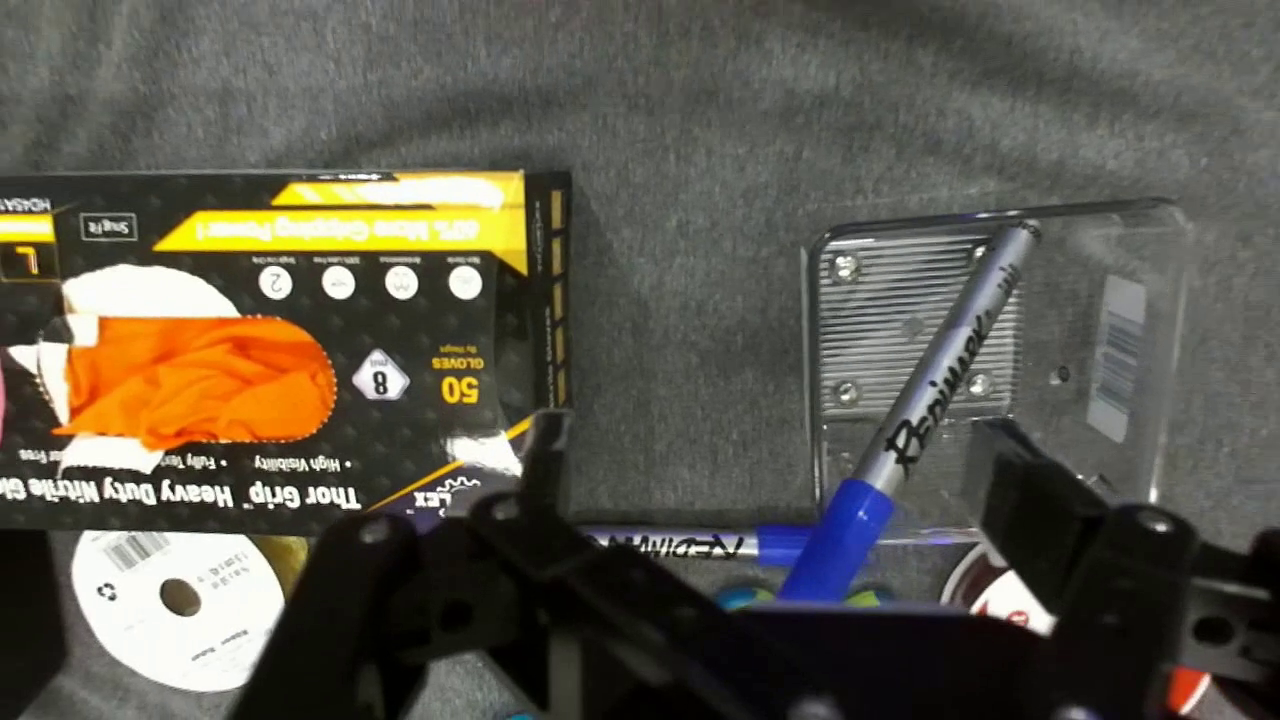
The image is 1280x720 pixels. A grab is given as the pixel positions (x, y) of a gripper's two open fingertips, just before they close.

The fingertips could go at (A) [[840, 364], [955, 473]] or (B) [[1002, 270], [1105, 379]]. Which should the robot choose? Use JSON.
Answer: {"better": "A", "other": "slips"}

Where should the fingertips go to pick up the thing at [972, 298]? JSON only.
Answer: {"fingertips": [[876, 362], [951, 430]]}

